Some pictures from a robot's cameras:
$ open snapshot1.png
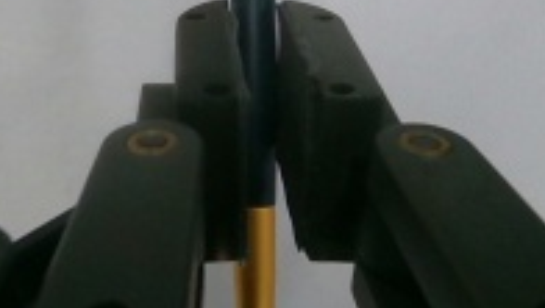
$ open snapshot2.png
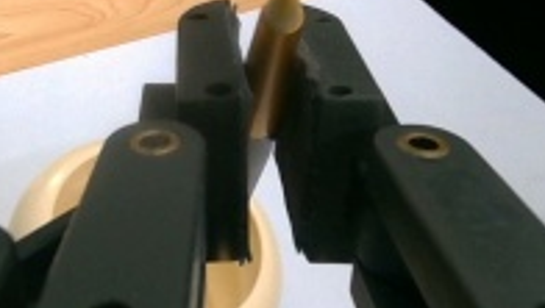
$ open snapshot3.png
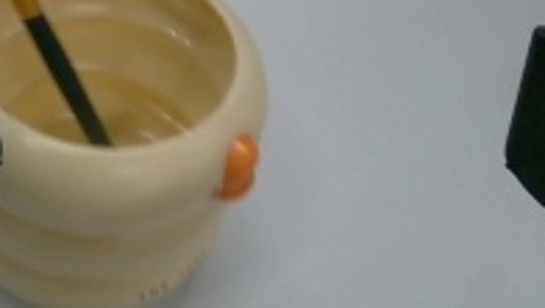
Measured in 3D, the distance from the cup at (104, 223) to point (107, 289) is 50 mm.
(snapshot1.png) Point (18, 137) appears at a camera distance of 139 mm.
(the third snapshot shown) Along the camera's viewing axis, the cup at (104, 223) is 160 mm out.
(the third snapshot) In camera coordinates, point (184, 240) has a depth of 194 mm.
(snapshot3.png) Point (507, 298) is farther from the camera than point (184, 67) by 67 mm.
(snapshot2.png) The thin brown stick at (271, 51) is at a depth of 100 mm.
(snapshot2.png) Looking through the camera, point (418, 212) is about 68 mm away.
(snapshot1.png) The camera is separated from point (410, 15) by 161 mm.
